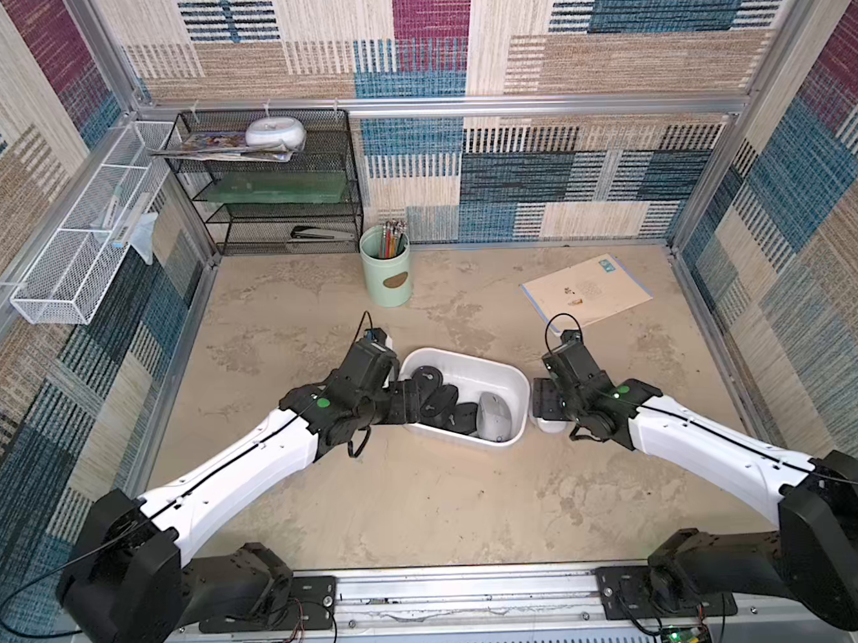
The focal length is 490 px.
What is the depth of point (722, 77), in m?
0.94
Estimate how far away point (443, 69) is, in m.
0.92
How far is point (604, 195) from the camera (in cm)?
116.6
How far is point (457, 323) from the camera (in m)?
1.08
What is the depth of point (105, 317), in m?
0.87
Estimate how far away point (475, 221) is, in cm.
121.5
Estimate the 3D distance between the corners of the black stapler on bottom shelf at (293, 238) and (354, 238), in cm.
14.2
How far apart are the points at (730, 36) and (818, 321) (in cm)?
52.8
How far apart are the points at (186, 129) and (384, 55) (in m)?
0.41
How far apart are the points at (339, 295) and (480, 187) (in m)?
0.41
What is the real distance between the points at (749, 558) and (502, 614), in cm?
37.6
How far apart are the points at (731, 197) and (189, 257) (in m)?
1.24
